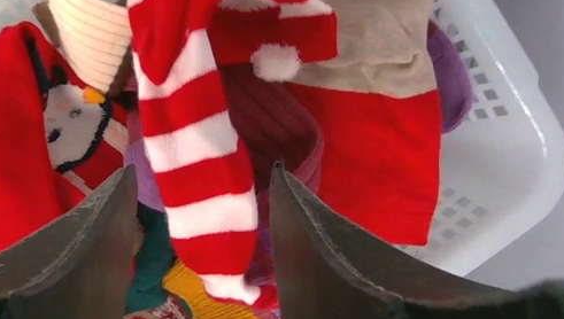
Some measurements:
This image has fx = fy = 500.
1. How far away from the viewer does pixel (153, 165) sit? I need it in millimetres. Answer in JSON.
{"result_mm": 185}
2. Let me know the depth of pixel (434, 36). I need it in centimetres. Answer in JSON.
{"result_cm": 27.1}
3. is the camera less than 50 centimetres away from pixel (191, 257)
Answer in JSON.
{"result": true}
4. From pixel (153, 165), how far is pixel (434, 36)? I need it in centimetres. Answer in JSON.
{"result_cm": 16.9}
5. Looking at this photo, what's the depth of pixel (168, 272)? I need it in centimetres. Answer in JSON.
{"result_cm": 25.3}
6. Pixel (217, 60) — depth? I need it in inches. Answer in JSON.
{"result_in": 8.5}
